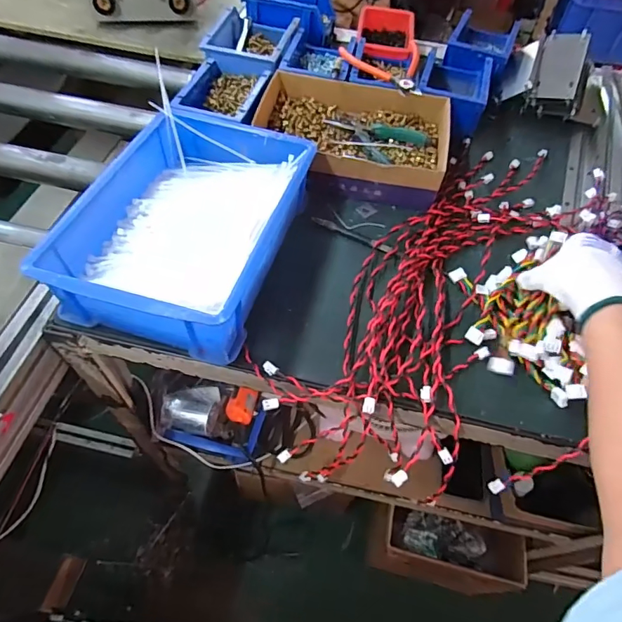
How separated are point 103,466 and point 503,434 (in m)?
1.002

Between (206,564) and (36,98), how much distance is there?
100.5 cm

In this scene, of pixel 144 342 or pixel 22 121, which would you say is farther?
pixel 22 121

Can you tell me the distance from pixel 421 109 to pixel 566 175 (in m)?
0.234

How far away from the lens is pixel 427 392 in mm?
451

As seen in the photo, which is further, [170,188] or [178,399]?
[178,399]

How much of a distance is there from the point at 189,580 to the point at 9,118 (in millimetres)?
1748

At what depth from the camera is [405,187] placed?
1.944ft

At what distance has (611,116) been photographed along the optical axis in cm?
74.5

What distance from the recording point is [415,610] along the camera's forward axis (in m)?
0.975

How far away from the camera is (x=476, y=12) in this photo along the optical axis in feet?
6.012

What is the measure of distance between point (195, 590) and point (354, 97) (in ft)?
3.448

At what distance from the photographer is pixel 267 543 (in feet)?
3.467

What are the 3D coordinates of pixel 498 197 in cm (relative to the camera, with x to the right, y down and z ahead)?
(26.4, -15.9, 63.5)

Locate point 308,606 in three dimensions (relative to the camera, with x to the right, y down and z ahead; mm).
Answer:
(-6, 664, 1015)

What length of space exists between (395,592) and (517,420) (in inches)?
29.56

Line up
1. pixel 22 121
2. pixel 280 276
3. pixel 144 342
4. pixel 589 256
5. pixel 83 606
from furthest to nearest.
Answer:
pixel 22 121 → pixel 83 606 → pixel 280 276 → pixel 144 342 → pixel 589 256

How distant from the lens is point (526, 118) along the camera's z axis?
764 mm

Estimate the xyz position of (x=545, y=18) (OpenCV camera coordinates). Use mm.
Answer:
(830, -1034, 1598)

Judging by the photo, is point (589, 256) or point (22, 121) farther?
point (22, 121)

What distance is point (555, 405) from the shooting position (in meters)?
0.467

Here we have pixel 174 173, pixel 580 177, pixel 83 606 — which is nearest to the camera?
pixel 174 173

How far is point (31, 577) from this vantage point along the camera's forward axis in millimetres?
1026
